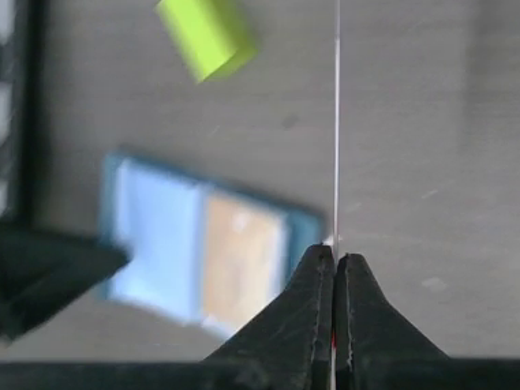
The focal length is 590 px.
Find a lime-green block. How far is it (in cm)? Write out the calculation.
Location: (202, 19)
Edge pixels: (176, 41), (236, 8)
Size in pixels = sqrt((236 - 176)^2 + (41 - 8)^2) = 68 px
Real size ≈ 3.9 cm
Distance = focal length * real size / size in pixels = 590 * 3.9 / 68 = 33.8 cm
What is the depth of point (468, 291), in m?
0.317
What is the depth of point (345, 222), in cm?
33.7
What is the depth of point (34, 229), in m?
0.363
